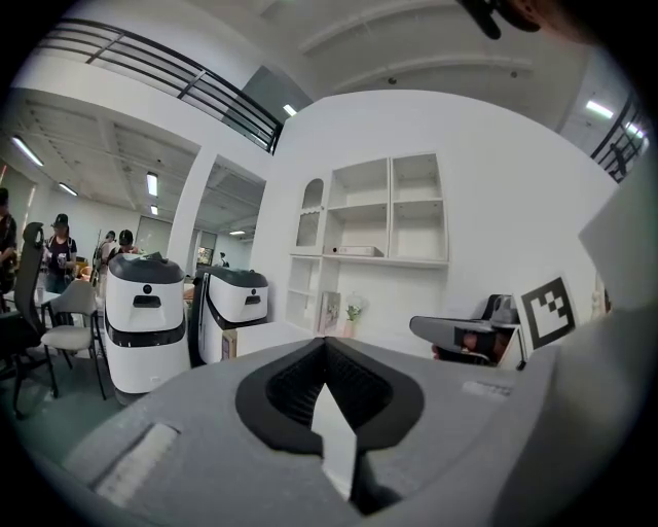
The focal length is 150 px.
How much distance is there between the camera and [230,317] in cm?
108.0

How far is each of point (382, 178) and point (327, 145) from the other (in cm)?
90.2

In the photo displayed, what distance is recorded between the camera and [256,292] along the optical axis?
1.306m

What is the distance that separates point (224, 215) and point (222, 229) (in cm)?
123.7

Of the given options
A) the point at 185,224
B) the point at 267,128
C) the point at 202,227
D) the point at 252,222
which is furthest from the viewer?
the point at 202,227

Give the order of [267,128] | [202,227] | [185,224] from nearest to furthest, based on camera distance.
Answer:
[185,224] → [267,128] → [202,227]

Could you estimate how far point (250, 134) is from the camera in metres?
1.896

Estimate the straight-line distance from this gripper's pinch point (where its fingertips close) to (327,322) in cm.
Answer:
96.8

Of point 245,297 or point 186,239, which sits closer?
point 245,297

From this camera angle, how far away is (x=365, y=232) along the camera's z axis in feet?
3.664

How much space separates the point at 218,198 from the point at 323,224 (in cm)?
351.0

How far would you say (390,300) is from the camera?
96.5cm

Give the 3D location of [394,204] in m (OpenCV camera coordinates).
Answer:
(0.371, -0.316, 0.801)

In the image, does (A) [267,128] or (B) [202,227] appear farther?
(B) [202,227]

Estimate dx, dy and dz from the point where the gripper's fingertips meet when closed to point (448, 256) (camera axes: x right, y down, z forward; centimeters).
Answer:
(55.0, -7.2, 50.2)

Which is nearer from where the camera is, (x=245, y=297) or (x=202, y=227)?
(x=245, y=297)

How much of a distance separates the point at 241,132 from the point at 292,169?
3.900 ft

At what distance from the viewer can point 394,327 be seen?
3.015 feet

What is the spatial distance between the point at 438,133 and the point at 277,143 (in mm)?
2365

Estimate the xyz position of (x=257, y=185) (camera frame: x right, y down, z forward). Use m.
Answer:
(-1.157, -1.237, 2.289)

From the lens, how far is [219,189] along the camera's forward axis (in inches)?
103.30

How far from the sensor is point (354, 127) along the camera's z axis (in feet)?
4.364

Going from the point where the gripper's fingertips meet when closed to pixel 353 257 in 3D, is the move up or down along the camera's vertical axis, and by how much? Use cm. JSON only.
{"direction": "up", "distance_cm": 7.0}

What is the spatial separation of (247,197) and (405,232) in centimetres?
322.3

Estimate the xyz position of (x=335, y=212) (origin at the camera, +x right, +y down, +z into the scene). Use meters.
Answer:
(0.054, -0.335, 1.049)

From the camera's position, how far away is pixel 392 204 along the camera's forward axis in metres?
0.794

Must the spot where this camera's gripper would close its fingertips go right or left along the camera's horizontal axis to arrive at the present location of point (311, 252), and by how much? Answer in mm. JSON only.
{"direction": "left", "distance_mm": 121}
